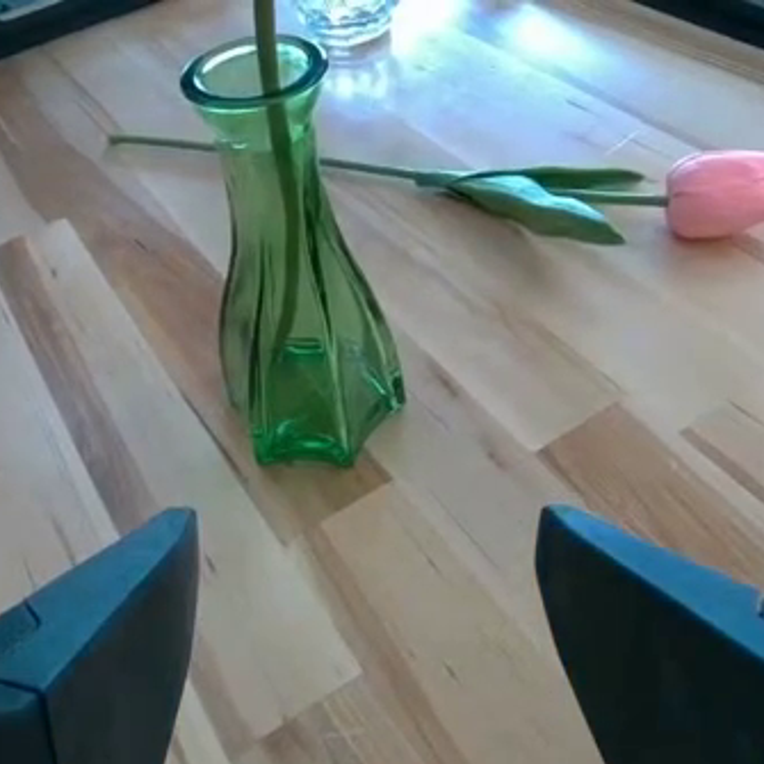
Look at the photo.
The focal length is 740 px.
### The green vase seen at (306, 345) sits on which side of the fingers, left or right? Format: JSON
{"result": "left"}

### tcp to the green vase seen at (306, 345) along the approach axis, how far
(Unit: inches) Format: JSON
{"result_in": 5.0}

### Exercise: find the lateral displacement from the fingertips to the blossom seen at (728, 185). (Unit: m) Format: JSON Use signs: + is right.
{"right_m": 0.155}

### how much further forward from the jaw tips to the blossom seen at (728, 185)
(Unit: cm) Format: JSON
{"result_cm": 21.0}

